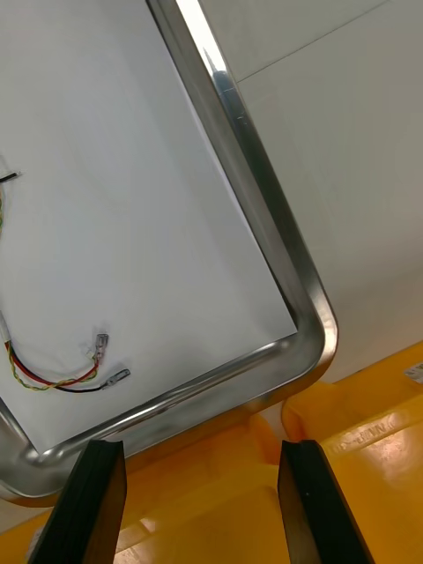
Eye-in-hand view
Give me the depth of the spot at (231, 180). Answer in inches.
Roughly 8.7 in from the viewpoint.

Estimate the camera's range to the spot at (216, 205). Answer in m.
0.226 m.

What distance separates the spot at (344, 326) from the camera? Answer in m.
Looks like 0.255 m.

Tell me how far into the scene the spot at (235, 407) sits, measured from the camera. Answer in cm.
23.2 cm, roughly.

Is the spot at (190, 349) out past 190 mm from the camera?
Yes

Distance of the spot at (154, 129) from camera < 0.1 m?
No

